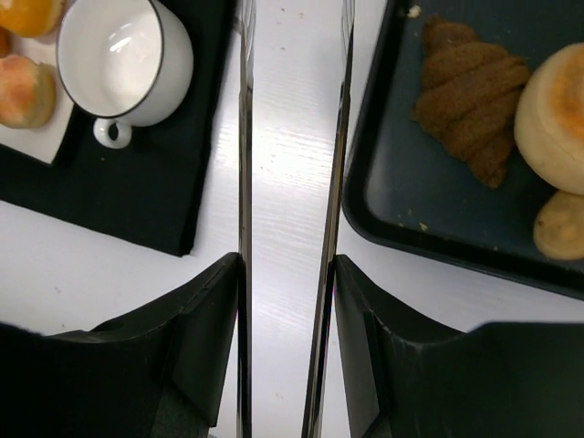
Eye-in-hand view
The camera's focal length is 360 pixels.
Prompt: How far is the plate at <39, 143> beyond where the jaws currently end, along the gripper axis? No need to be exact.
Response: 8 in.

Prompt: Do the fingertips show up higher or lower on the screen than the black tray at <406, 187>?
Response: Lower.

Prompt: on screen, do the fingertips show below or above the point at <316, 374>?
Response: Above.

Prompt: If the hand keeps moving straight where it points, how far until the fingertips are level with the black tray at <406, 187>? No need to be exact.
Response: 5 in.

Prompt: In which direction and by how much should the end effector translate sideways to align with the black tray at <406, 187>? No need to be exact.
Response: 3 in right.

